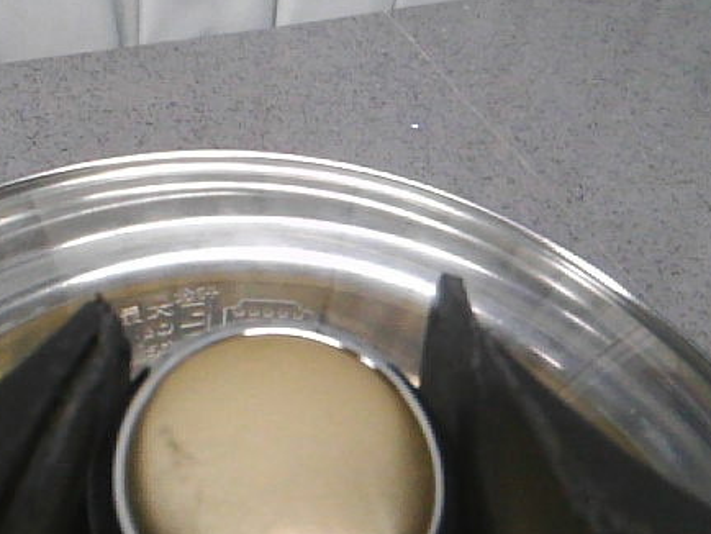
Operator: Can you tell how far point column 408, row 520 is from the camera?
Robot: 9.5 cm
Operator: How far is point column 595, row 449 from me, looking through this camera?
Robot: 8.8 cm
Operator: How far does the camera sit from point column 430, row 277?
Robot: 20.7 cm
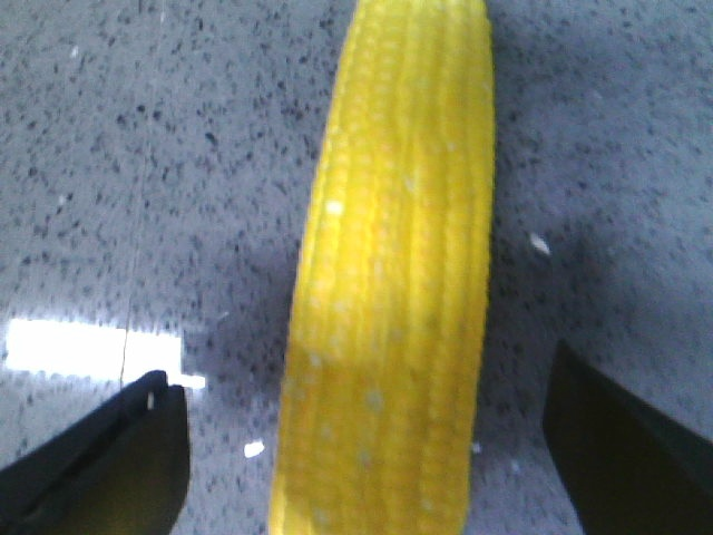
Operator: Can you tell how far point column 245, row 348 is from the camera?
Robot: 16.8 cm
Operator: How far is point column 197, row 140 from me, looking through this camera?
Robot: 16.6 cm
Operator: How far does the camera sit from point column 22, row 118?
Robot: 16.3 cm
